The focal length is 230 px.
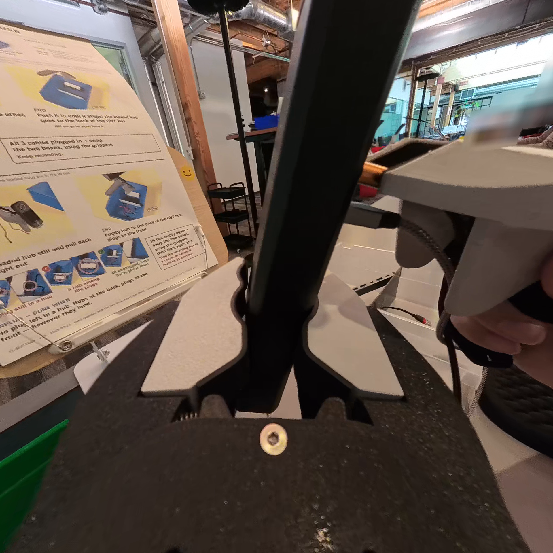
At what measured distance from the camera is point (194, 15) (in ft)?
9.090

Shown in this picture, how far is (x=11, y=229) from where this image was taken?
0.840 ft

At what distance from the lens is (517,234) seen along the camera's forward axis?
68mm

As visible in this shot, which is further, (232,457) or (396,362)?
(396,362)

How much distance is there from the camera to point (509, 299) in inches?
3.44

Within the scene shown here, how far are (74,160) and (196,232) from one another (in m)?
0.175

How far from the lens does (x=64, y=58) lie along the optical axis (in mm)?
334

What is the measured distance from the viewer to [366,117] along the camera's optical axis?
0.056 m

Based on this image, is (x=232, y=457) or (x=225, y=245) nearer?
(x=232, y=457)

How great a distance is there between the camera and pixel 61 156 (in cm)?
28.9

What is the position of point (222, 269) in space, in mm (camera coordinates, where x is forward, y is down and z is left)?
(113, -3, 27)

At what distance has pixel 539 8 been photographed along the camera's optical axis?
3548 mm

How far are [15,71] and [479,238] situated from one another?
19.66 inches

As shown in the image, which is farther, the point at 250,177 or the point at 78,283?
the point at 250,177

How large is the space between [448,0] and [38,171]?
634.5 centimetres

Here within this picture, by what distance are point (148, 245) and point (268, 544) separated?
376 mm

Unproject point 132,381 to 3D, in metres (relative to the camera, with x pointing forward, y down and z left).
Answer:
(0.064, 0.029, 0.039)
